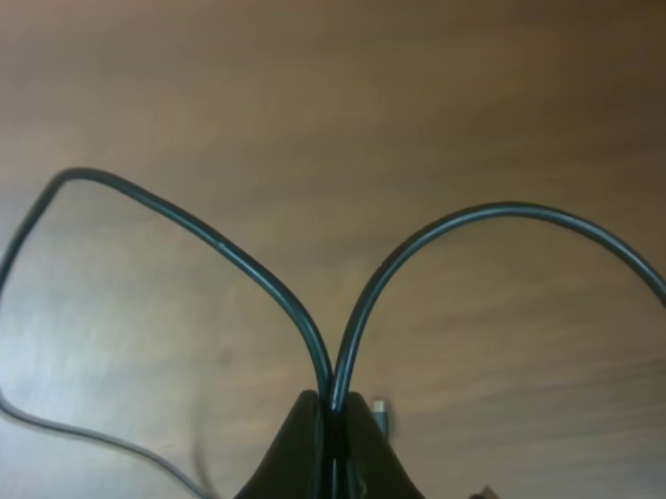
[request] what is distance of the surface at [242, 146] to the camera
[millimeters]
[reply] 316 mm
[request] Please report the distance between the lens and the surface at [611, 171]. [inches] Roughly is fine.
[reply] 12 in
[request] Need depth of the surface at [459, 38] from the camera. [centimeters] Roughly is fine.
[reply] 33 cm
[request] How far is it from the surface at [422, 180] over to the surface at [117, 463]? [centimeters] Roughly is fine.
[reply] 26 cm
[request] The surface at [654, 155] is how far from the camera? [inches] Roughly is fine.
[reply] 12 in
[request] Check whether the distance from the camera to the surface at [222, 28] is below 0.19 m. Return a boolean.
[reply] false
